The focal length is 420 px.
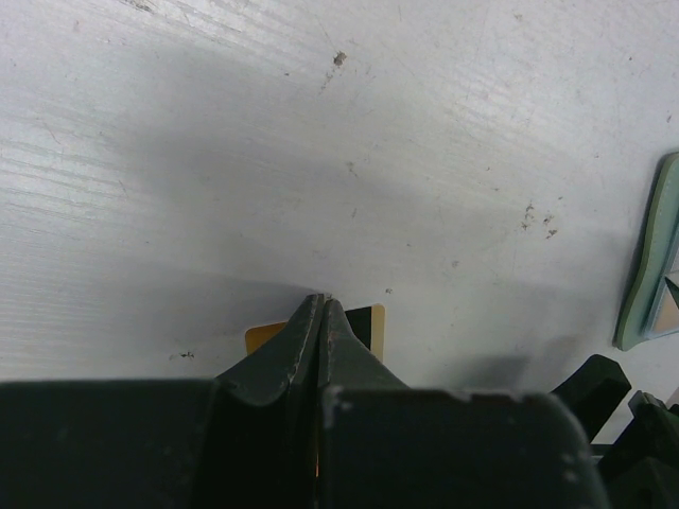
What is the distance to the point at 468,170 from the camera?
148 mm

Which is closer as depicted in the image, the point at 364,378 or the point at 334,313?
the point at 364,378

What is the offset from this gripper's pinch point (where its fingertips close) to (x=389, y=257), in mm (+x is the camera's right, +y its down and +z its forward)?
(24, -18, 3)

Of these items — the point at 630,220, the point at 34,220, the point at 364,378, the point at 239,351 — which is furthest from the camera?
the point at 630,220

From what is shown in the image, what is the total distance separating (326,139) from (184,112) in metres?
0.041

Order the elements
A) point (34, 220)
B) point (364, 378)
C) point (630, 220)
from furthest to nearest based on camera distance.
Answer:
point (630, 220), point (34, 220), point (364, 378)

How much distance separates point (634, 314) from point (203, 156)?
216 millimetres

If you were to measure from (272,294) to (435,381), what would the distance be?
90 millimetres

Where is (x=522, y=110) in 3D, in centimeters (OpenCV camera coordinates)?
(6.5, -5.2, 14.5)

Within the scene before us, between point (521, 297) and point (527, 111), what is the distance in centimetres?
7.9

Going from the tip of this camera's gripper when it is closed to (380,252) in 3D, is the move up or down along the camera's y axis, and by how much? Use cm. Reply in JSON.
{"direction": "up", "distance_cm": 1.9}

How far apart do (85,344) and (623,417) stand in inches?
11.62

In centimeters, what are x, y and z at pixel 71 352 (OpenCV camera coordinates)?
(-8.3, 2.9, 12.9)

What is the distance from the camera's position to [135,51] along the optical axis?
0.104 meters

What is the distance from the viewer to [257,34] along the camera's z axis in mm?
111

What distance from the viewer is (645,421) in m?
0.155

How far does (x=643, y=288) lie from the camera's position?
20.0cm

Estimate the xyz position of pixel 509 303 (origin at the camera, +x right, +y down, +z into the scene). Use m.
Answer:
(0.076, 0.020, 0.182)

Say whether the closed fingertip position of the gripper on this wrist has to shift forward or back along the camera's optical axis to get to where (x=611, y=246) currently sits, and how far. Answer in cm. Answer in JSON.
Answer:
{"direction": "forward", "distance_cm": 3.9}

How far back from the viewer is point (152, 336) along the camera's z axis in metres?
0.136

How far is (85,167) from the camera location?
110mm

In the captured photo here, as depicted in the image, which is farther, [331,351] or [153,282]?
[153,282]

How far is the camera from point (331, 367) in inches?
3.32

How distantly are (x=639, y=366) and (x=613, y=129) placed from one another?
5.87 inches

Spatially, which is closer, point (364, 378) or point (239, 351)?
point (364, 378)

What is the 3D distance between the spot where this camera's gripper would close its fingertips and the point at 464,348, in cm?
7.4

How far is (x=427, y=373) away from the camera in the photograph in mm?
183
